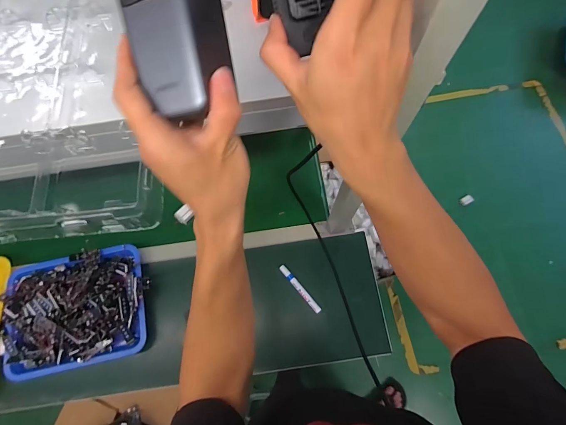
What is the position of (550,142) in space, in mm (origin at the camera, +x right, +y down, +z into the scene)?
(1566, -410, 1828)

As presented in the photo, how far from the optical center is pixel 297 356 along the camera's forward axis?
3.486 ft

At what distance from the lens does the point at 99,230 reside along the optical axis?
11.82 inches

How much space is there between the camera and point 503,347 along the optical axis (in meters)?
0.297

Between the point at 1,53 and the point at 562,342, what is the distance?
6.982ft

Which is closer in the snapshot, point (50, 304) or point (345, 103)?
point (345, 103)

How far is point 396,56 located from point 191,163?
0.506 feet

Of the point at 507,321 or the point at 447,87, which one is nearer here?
the point at 507,321

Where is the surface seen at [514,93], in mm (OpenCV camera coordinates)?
(1407, -719, 1899)

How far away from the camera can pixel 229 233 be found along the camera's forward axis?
0.258 m

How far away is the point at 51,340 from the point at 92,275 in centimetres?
15.6

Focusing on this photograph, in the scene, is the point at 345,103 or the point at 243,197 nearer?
the point at 345,103

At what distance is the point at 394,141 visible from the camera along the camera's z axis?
239 mm

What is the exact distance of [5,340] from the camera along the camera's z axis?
755 mm

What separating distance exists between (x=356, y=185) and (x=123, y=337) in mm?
734

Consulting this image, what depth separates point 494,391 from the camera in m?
0.291

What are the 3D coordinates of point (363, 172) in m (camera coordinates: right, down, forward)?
(0.063, -0.031, 0.243)

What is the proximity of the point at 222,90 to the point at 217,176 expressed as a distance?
0.059 meters

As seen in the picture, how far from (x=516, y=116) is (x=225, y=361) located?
2302 millimetres

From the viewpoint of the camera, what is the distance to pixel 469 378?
30.3 centimetres

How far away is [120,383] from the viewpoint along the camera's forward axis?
806mm

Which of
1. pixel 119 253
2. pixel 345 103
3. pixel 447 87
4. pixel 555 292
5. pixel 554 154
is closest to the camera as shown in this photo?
pixel 345 103

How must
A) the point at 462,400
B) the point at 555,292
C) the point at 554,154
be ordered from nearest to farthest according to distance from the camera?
the point at 462,400, the point at 555,292, the point at 554,154
